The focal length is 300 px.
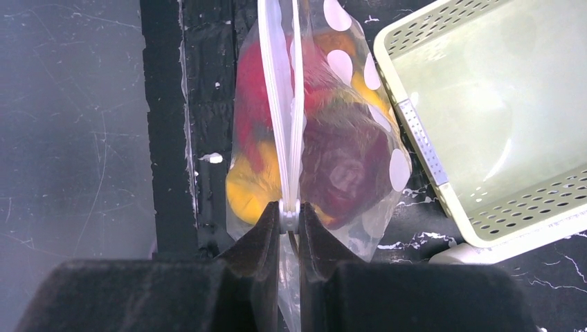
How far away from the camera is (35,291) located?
405mm

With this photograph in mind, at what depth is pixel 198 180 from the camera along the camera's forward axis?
0.373 meters

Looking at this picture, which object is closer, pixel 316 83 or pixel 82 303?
pixel 82 303

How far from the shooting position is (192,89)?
374mm

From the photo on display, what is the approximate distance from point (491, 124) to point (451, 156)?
5.5 centimetres

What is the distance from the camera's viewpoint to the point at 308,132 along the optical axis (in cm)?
17.3

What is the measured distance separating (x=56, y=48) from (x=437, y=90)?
48.9 cm

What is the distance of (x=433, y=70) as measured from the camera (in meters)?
0.332

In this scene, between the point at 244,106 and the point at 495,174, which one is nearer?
the point at 244,106

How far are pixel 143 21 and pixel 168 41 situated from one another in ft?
0.145

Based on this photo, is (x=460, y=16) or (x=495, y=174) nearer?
(x=460, y=16)

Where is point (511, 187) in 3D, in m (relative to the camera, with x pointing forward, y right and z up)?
(0.321, 0.235, -0.020)

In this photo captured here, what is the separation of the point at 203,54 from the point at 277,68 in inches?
11.04

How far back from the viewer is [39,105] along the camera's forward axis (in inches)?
15.81

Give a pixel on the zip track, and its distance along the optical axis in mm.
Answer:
(280, 104), 129 mm

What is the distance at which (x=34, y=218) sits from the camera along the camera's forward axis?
1.326 ft

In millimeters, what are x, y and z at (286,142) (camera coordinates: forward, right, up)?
(130, -3, 12)

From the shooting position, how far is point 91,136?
391 mm
